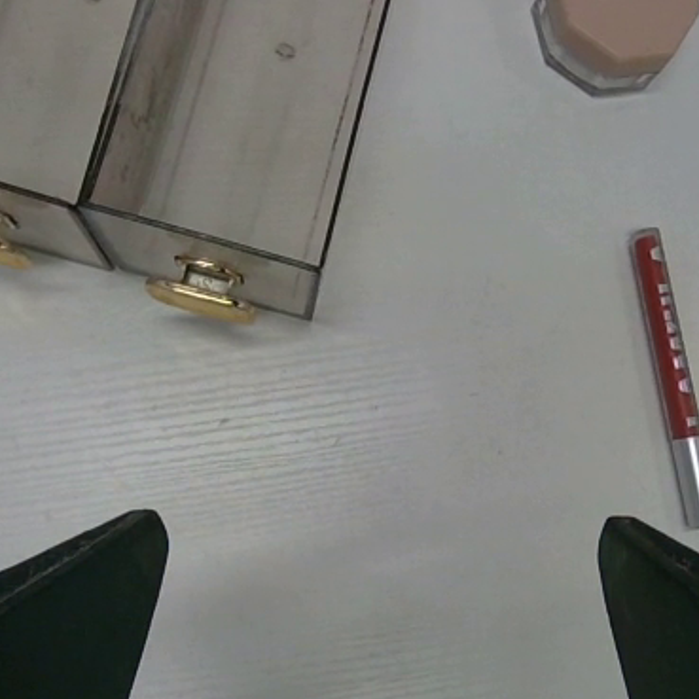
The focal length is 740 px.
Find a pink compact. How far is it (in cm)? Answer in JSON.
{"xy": [616, 27], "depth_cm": 30.7}
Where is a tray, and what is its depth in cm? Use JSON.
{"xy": [218, 262], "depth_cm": 25.2}
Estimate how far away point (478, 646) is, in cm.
30.0
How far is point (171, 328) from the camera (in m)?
0.29
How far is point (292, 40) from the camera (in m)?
0.31
